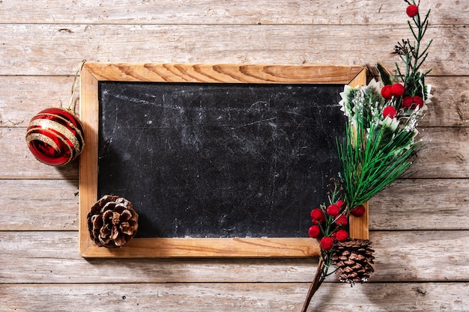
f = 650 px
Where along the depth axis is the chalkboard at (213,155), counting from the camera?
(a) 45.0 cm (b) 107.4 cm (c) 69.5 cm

c

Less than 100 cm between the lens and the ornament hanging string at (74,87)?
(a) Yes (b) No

a

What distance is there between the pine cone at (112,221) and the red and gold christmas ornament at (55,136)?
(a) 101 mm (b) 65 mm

a

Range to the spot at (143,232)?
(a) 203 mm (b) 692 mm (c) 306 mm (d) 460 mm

b

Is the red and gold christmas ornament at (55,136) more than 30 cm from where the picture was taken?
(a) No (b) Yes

b

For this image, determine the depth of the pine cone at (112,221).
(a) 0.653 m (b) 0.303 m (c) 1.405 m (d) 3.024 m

a

